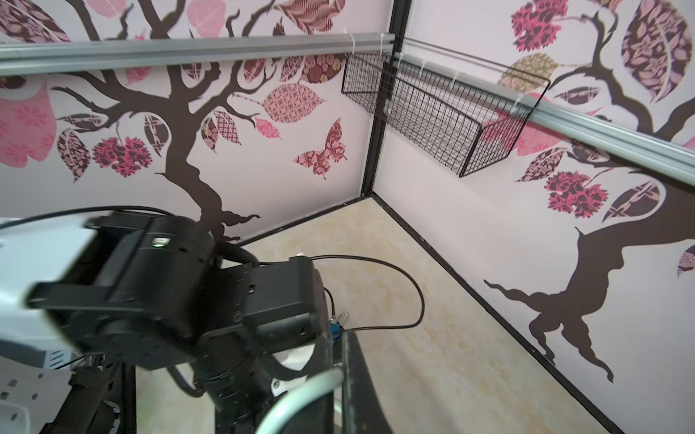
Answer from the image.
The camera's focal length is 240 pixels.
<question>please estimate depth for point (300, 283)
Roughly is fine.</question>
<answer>around 19 cm</answer>
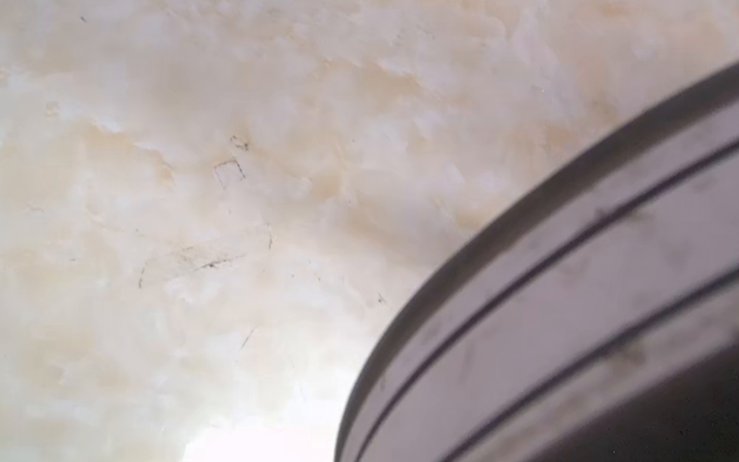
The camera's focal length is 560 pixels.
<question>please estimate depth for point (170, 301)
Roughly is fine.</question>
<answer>around 28 cm</answer>
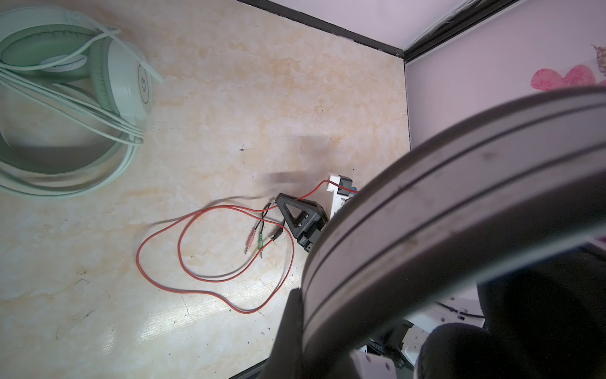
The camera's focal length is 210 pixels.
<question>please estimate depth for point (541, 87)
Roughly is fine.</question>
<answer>around 50 cm</answer>
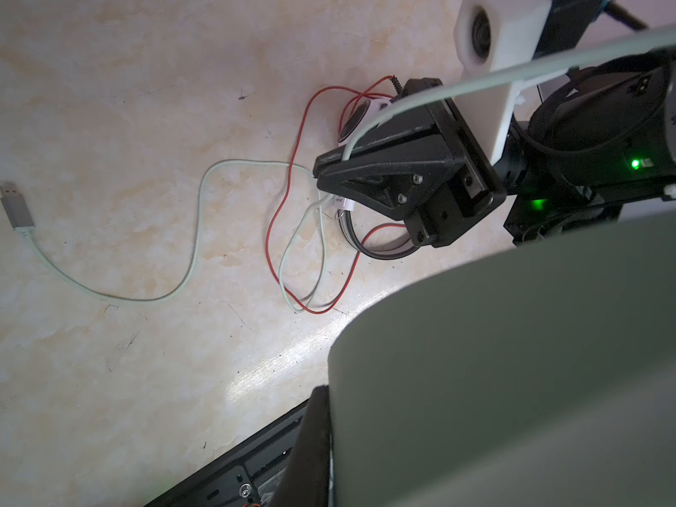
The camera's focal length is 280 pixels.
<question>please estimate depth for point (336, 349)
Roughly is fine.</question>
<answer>around 9 cm</answer>
